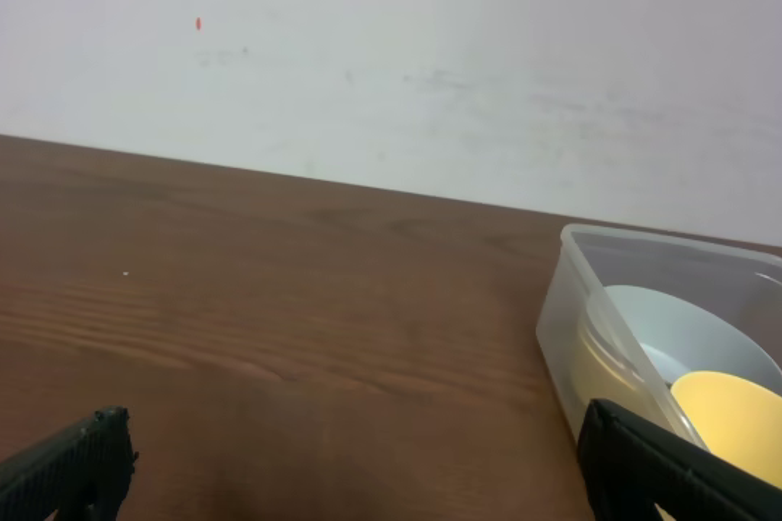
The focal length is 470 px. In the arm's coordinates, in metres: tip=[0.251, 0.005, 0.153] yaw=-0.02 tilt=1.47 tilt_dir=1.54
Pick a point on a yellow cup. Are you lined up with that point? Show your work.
Yellow cup: at (750, 424)
Where the gripper would land if it went straight down: below the image
Offset right in the image ≈ 0.223 m
Offset up in the image ≈ 0.096 m
Image right, in the arm's axes = (cos(yaw), sin(yaw)) = (cos(-0.02), sin(-0.02)) = (1.000, -0.020)
Image up, in the arm's axes = (-sin(yaw), cos(yaw)) = (0.020, 1.000)
Move = offset right * image right + offset up * image up = 0.223 * (1.000, -0.020) + 0.096 * (0.020, 1.000) = (0.225, 0.092) m
Goal = tip + move = (0.251, 0.005) + (0.225, 0.092) = (0.476, 0.097) m
Length of the move = sqrt(0.225^2 + 0.092^2) = 0.243 m
Lined up (within 0.02 m)? 0.243 >= 0.02, so no
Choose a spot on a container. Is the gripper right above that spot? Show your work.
Container: at (743, 284)
Where the gripper would land if it went straight down: below the image
Offset right in the image ≈ 0.336 m
Offset up in the image ≈ 0.248 m
Image right, in the arm's axes = (cos(yaw), sin(yaw)) = (cos(-0.02), sin(-0.02)) = (1.000, -0.020)
Image up, in the arm's axes = (-sin(yaw), cos(yaw)) = (0.020, 1.000)
Move = offset right * image right + offset up * image up = 0.336 * (1.000, -0.020) + 0.248 * (0.020, 1.000) = (0.341, 0.241) m
Goal = tip + move = (0.251, 0.005) + (0.341, 0.241) = (0.592, 0.246) m
Length of the move = sqrt(0.341^2 + 0.241^2) = 0.418 m
Lined up (within 0.02 m)? 0.418 >= 0.02, so no
